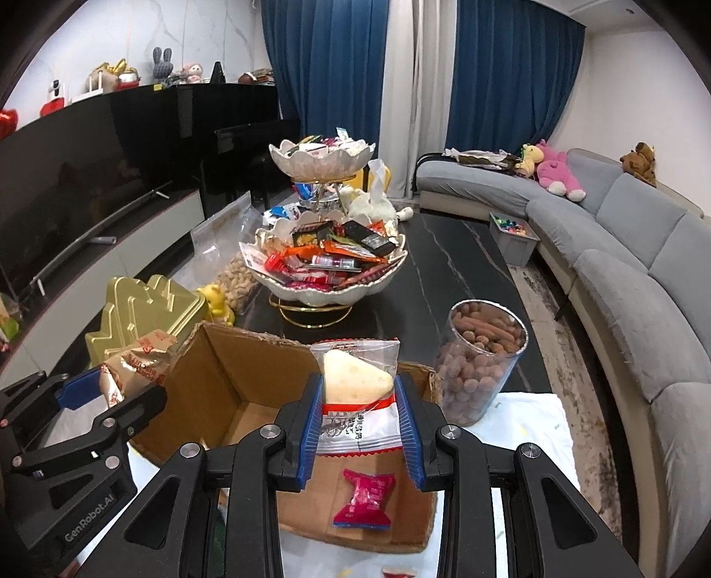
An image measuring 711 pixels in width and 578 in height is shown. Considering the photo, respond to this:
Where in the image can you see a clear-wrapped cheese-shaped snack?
(356, 377)

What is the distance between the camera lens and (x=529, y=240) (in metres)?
1.326

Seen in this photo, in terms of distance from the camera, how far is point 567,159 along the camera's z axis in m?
1.666

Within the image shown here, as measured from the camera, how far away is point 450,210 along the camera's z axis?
1.645 meters

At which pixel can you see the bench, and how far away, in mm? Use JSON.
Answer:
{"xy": [466, 267], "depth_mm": 645}

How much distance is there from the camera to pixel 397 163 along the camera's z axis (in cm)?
213.6

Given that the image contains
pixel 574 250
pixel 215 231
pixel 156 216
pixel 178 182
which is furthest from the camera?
pixel 178 182

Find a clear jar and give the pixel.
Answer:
(480, 361)

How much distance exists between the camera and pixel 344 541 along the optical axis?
0.654ft

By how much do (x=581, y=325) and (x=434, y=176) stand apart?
1235mm

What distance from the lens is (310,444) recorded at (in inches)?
2.98

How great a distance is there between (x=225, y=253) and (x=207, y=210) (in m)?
1.320

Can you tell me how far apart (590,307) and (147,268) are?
2031 millimetres

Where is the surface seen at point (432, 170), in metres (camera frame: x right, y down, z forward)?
(0.468, -0.872, 1.577)

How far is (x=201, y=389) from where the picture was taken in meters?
0.249

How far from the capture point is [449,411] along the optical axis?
31.5 cm

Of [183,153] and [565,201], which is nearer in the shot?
[183,153]

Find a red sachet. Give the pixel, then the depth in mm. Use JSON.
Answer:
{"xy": [366, 495], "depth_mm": 230}

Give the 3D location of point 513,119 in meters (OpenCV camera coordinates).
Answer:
(1.369, -1.662, 1.733)

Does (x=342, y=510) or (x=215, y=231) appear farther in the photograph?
(x=215, y=231)

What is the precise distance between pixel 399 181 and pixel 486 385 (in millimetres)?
2291
